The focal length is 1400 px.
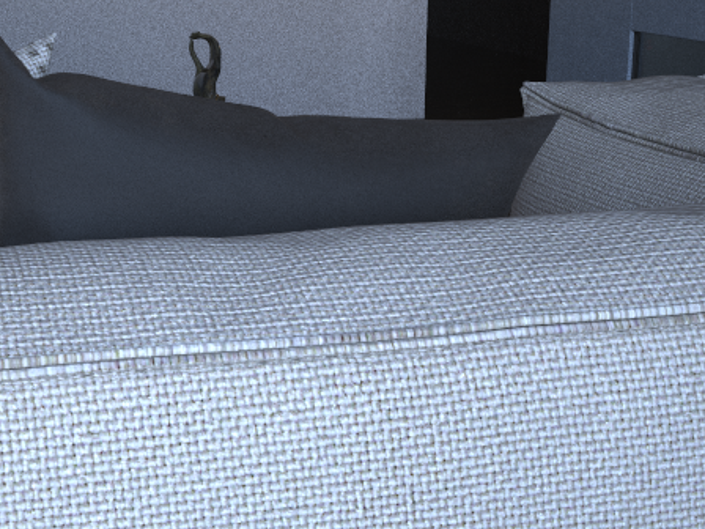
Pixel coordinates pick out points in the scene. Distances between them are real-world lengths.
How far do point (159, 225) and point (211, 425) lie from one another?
30 cm

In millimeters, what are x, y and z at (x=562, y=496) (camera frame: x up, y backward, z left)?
(-131, -789, -118)

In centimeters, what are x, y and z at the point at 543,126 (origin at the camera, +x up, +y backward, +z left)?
(11, -115, -15)

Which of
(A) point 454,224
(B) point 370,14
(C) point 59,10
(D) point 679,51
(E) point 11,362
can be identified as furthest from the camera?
(B) point 370,14

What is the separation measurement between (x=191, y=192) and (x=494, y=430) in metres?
0.33

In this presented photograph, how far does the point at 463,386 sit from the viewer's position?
2.55ft

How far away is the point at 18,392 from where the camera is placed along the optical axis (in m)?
0.72

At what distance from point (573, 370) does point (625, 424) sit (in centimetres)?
4

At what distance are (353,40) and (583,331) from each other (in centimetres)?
537

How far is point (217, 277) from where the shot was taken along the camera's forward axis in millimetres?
816

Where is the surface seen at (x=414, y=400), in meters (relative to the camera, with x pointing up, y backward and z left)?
(-0.07, -0.77, -0.03)

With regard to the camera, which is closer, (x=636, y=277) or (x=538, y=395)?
(x=538, y=395)

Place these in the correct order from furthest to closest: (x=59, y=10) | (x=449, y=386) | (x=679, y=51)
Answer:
(x=59, y=10), (x=679, y=51), (x=449, y=386)

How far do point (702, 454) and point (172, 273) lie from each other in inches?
12.7

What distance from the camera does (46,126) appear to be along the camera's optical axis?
0.97m

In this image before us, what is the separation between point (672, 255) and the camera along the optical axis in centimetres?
87

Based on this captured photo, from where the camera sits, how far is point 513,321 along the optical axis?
2.60 feet

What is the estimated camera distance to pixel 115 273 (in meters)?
0.80

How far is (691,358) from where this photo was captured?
0.82 m

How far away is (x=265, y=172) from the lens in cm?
102

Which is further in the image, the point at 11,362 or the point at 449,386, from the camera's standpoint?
the point at 449,386

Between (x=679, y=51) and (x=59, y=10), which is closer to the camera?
(x=679, y=51)

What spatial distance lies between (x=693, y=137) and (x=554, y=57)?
261cm
